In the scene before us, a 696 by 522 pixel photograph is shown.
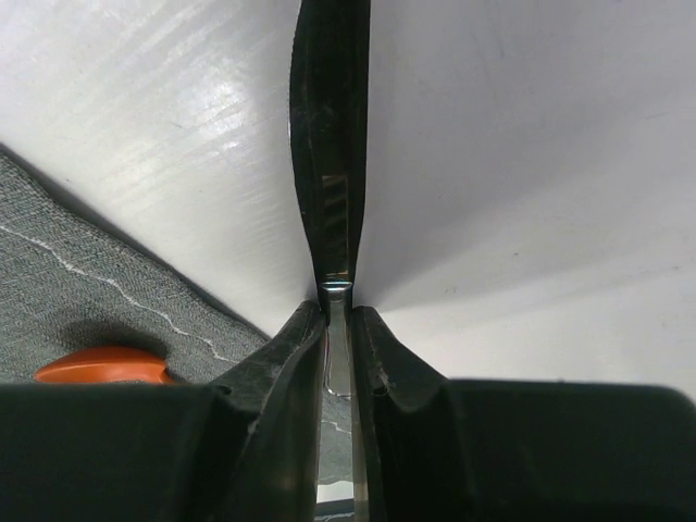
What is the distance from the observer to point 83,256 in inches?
4.76

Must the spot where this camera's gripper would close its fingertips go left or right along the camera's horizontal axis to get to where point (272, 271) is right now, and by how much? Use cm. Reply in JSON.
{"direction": "left", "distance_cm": 2.0}

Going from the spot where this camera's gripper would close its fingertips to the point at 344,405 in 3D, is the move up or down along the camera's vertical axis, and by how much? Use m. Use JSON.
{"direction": "down", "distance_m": 0.058}

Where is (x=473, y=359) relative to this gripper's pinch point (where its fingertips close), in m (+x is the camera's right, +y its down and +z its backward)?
(0.059, 0.026, -0.038)

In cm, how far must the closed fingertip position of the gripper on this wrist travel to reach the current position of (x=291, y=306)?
1.6

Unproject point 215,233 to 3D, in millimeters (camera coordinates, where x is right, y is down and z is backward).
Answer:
(-36, -7, -119)

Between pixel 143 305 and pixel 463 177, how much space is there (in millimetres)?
110

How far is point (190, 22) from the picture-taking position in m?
0.07

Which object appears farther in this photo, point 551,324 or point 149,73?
point 551,324

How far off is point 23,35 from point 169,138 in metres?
0.03

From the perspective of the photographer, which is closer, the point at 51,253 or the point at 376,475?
the point at 376,475

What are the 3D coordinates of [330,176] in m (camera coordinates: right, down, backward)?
(-0.003, -0.019, -0.099)

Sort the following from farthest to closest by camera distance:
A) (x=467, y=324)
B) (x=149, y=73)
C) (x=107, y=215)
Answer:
1. (x=467, y=324)
2. (x=107, y=215)
3. (x=149, y=73)

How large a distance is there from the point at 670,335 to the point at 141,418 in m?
0.21

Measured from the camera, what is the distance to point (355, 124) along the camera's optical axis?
89mm

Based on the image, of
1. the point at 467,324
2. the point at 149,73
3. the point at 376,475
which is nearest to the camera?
the point at 376,475

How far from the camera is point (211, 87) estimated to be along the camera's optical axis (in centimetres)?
8.5

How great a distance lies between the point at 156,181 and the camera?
0.10 metres

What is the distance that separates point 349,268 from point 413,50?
6.2 cm

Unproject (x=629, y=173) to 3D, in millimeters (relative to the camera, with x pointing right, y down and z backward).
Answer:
(72, -21, -107)

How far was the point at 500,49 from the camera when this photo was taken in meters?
0.08

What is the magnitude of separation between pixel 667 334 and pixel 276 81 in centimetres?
18.7

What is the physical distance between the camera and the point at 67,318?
0.15m

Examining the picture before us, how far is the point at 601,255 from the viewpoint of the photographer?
0.434 feet

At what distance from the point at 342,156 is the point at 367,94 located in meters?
0.01

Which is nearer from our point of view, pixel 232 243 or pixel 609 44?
pixel 609 44

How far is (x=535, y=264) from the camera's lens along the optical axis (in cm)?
13.5
